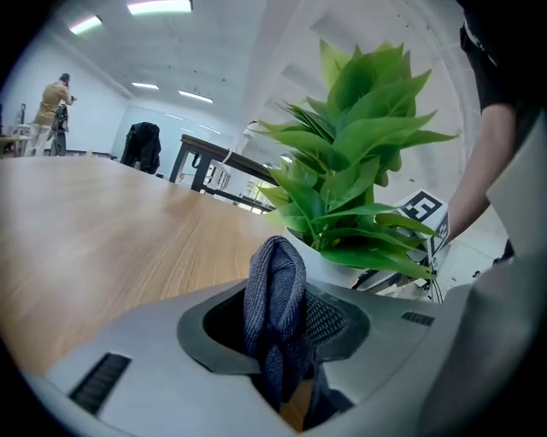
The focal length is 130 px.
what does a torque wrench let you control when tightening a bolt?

how much torque is applied

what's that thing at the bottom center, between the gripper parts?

a dark blue-grey knitted cloth

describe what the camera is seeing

A gripper holds a dark knitted cloth by a wooden tabletop, with a leafy green plant in a white pot, someone's arm on the right and a person standing in the bright room behind.

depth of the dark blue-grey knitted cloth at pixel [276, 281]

92 mm

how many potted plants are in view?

There is one potted plant.

